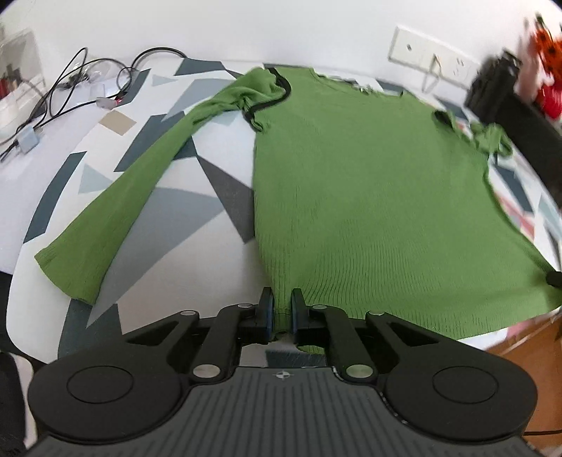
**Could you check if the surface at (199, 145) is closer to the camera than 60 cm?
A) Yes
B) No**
A) Yes

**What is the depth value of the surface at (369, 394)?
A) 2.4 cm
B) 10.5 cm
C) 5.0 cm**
C) 5.0 cm

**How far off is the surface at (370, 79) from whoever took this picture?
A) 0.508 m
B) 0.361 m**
A) 0.508 m

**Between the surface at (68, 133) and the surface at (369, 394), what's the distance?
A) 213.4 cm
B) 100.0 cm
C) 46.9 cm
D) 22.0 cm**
C) 46.9 cm

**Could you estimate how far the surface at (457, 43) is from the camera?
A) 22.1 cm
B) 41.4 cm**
B) 41.4 cm

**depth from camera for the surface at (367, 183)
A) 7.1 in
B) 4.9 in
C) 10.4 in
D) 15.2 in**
C) 10.4 in

